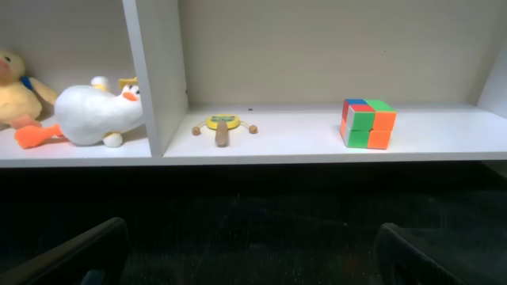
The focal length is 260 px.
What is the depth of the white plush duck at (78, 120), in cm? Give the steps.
True size ≈ 7.5 cm
Edge pixels: (78, 86), (79, 144)
Apparent size = sqrt((79 - 78)^2 + (144 - 86)^2) = 58 px
Distance = focal length * true size / apparent size = 260 * 7.5 / 58 = 33.6 cm
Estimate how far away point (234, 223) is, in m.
0.34
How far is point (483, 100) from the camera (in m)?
0.49
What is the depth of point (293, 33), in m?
0.44
